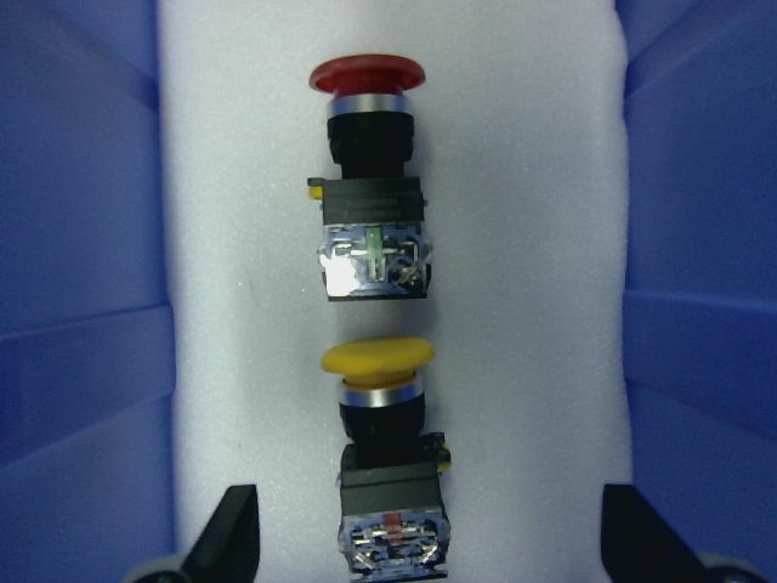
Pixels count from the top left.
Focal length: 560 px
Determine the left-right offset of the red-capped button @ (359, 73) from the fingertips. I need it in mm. Left 22 millimetres.
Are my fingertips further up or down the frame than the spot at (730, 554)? Up.
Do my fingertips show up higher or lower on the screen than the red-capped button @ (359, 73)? Lower.
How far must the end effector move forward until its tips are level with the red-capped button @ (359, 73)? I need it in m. 0.028 metres.
